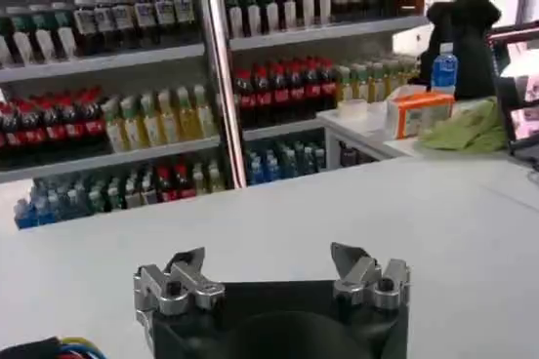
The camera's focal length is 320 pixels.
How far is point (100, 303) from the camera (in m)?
0.374
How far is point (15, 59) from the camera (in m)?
1.163
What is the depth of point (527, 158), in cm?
58.6
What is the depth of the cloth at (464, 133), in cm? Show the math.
Actual span: about 9.4 cm
Opposite edges: (455, 114), (474, 152)
Span in pixels = sqrt((474 - 455)^2 + (152 - 114)^2) = 42 px
Distance = focal length * actual span / span in pixels = 320 * 9.4 / 42 = 71.6 cm
